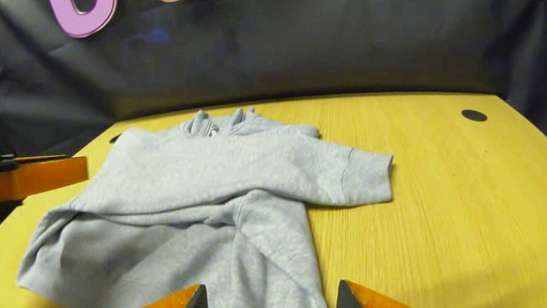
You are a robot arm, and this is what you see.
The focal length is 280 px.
- straight-line distance the sleeve cuff at (x=372, y=177) to the spot at (x=84, y=75): 78 cm.
- the sleeve cuff at (x=372, y=177) depth value: 30 cm.
- farther from camera (the spot at (x=366, y=27) vs the spot at (x=84, y=75)): The spot at (x=84, y=75).
- relative depth the spot at (x=136, y=36) wrt the spot at (x=238, y=166): 20 cm.
